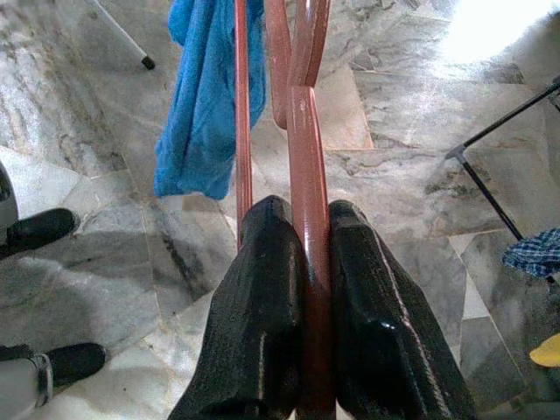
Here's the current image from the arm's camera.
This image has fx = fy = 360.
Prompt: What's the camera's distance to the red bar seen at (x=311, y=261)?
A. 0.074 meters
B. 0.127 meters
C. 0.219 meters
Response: A

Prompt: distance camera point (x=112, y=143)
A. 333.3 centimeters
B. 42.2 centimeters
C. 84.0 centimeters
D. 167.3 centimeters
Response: C

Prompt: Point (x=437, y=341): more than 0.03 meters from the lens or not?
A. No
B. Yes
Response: B

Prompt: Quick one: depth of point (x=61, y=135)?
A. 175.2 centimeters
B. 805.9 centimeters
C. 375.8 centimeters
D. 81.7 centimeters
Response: D

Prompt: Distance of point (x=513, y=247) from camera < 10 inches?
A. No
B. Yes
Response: A

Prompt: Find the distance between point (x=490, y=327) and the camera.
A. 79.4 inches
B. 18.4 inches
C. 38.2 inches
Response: C

